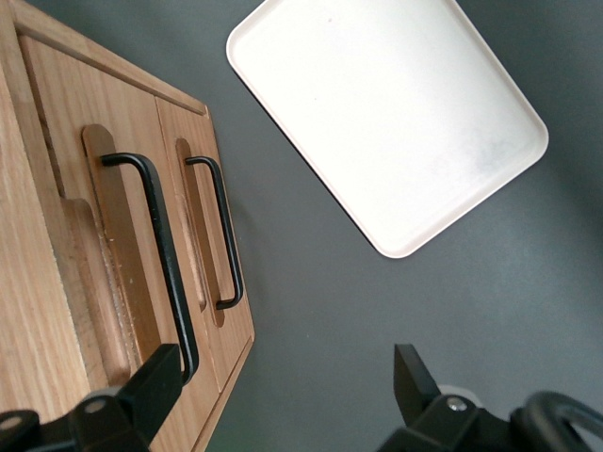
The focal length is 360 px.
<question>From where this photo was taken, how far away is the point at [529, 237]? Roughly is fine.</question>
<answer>494 mm</answer>
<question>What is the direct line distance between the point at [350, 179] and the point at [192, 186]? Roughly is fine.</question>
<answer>215 mm</answer>
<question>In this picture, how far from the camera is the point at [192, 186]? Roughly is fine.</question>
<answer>384 mm</answer>
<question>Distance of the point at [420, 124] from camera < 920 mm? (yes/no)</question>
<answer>yes</answer>
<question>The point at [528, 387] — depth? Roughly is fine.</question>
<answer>528 mm</answer>
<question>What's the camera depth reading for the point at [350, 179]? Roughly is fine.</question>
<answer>499 mm</answer>
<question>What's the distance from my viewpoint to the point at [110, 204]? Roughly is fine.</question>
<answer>243 mm</answer>
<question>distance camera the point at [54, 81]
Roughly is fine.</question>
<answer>212 mm</answer>
